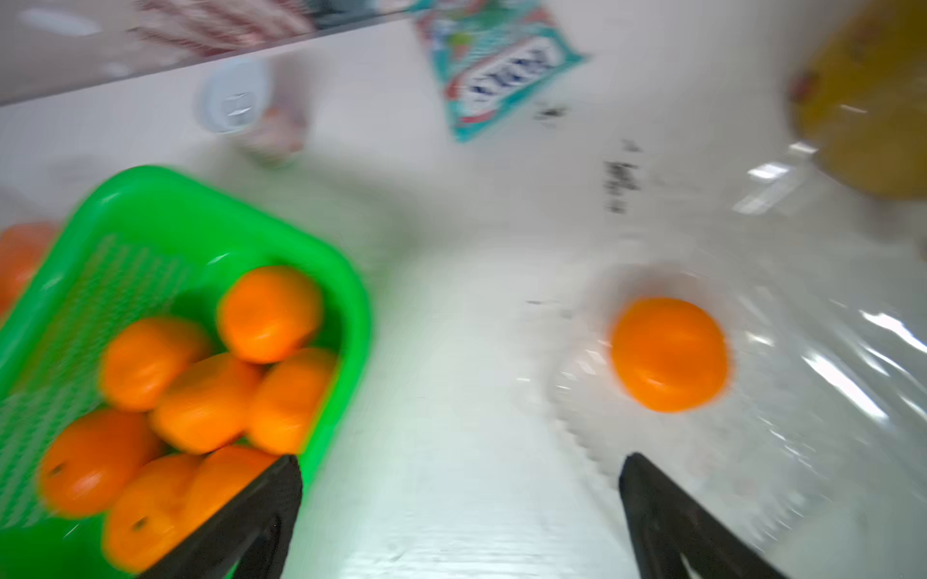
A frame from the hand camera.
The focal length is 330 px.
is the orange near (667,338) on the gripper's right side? Yep
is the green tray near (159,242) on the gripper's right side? Nope
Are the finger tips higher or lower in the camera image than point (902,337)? Lower
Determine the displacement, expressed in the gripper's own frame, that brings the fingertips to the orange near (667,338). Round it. Right by 14 cm, down by 4 cm and forward by 12 cm
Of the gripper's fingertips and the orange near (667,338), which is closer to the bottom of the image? The gripper's fingertips
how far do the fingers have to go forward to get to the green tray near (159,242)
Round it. 21 cm
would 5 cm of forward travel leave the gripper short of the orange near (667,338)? Yep
